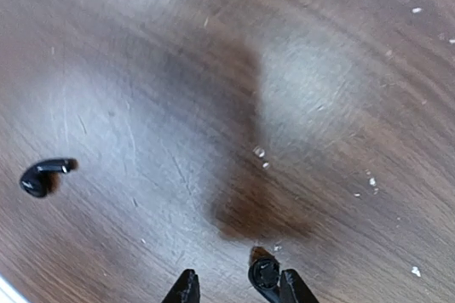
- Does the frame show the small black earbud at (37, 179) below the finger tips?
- no
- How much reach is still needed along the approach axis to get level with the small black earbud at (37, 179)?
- ~35mm
